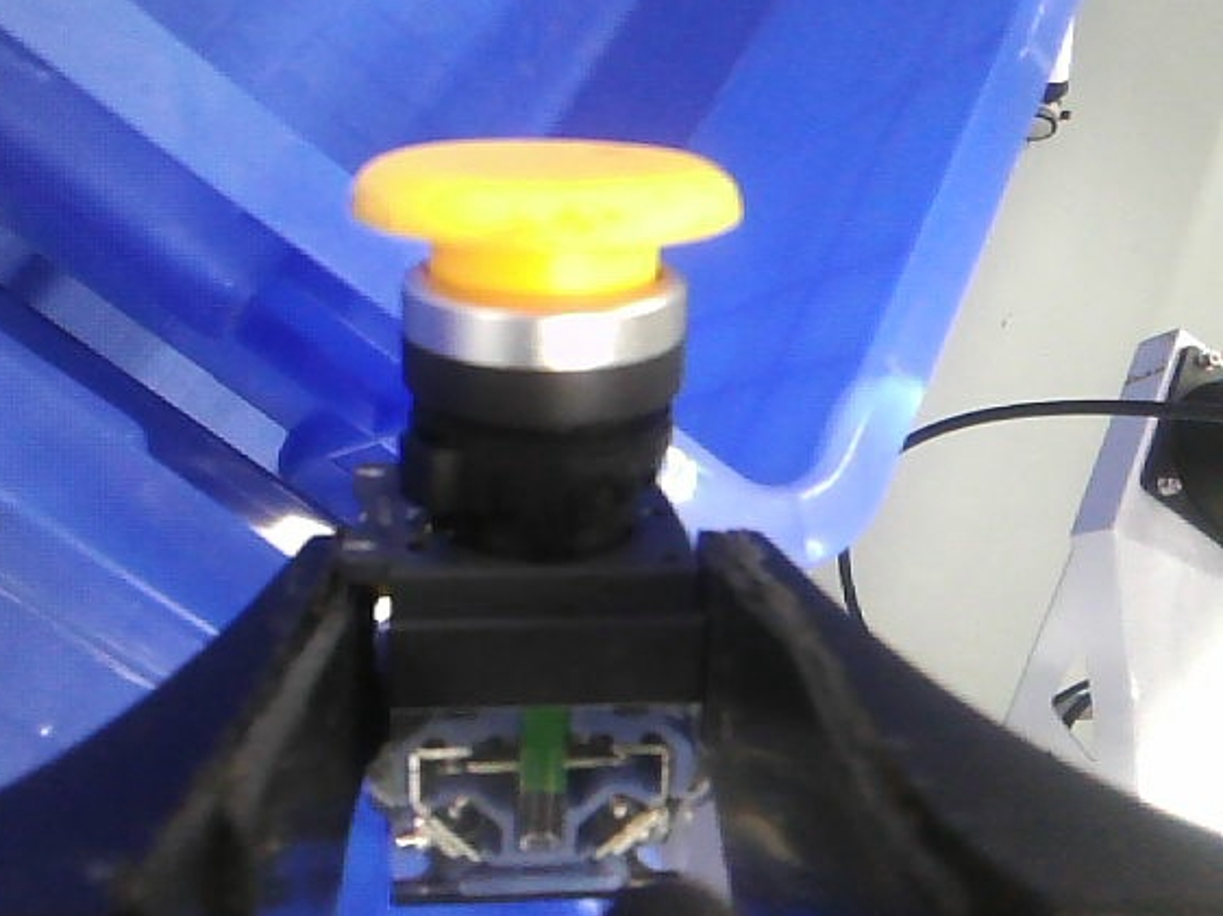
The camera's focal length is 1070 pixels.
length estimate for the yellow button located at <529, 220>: 34 millimeters
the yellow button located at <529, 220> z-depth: 91 millimeters
